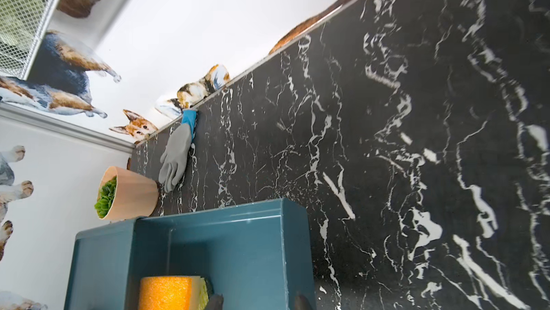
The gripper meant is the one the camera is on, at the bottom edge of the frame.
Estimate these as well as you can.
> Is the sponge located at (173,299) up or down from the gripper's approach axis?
Down.
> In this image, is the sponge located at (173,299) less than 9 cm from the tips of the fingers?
No.
